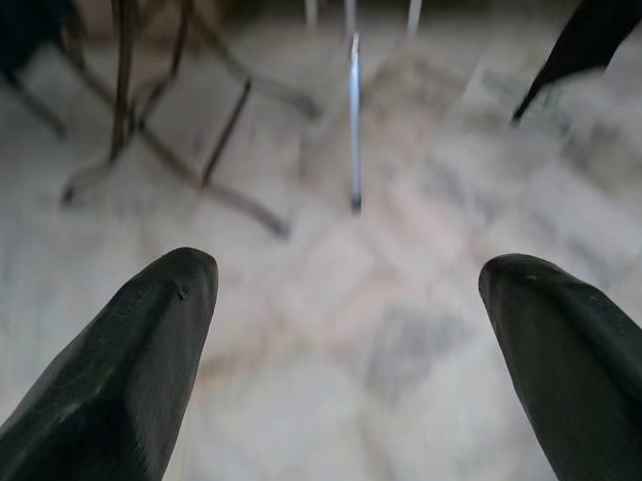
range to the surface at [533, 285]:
7.9 centimetres
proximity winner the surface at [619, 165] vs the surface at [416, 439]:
The surface at [416, 439]
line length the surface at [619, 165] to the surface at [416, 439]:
79.5 centimetres
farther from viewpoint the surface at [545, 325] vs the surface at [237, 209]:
The surface at [237, 209]
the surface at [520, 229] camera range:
87.2 centimetres
